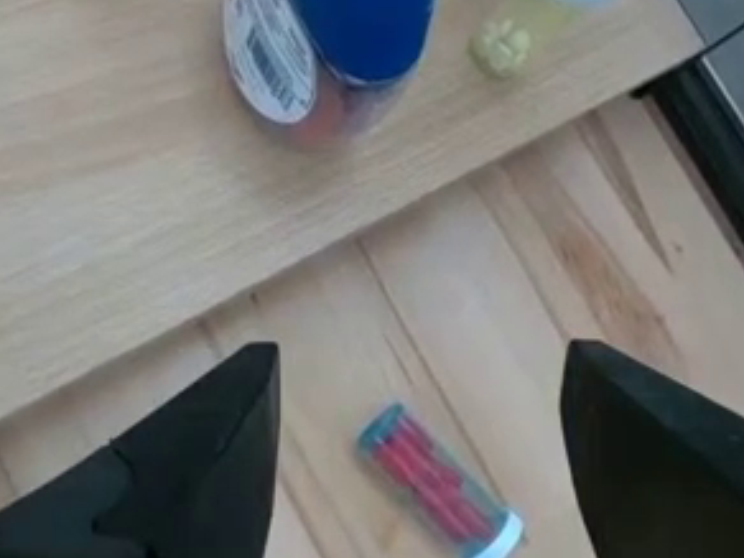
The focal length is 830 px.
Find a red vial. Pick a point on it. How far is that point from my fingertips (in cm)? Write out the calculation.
Where the fingertips would meet: pixel (429, 376), depth ≈ 10.9 cm
Red vial: pixel (439, 487), depth ≈ 29.5 cm
Forward = object depth - fingertip depth = 29.5 - 10.9 = 18.6 cm
Right of the fingertips ≈ 2.2 cm
Down from the fingertips ≈ 7.2 cm
Distance = √(forward² + right² + down²) = √(18.6² + 2.2² + 7.2²) = 20.1 cm
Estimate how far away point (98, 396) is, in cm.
28.3
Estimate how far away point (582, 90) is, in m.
0.329
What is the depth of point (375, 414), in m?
0.313
